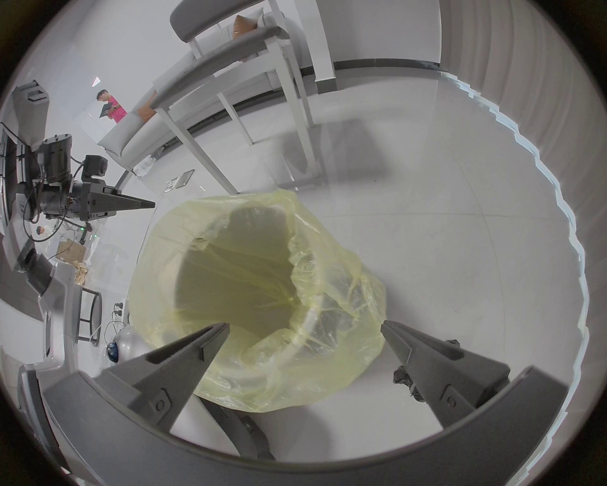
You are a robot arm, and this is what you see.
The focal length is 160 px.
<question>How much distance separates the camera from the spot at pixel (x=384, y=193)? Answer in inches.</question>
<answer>17.1</answer>
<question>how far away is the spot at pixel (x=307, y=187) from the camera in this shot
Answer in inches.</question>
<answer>20.6</answer>
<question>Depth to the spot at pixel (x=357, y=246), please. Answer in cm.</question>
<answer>39.8</answer>
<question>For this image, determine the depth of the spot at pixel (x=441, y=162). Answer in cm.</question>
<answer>42.2</answer>
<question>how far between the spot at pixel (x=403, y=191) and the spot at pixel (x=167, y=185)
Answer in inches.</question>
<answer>54.9</answer>
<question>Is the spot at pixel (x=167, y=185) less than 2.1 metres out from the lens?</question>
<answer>Yes.</answer>
